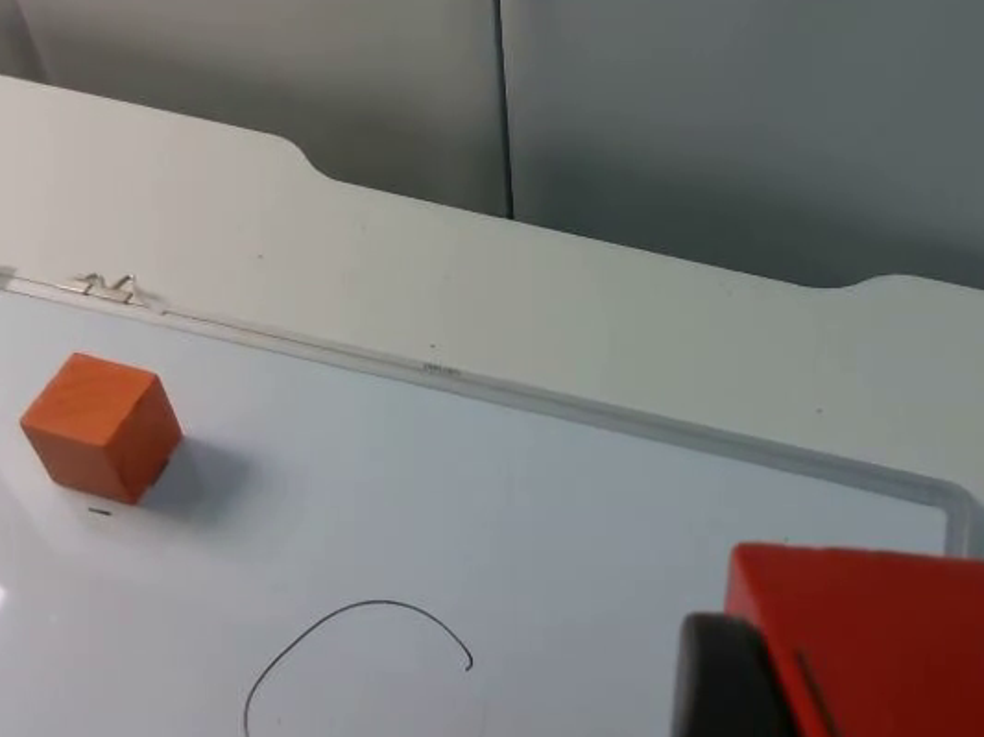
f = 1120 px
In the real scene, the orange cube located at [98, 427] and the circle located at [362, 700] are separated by 0.185m, point to point.
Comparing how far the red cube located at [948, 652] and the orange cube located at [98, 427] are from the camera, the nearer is the red cube.
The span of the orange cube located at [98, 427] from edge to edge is 0.071m.
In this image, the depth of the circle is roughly 0.512m.
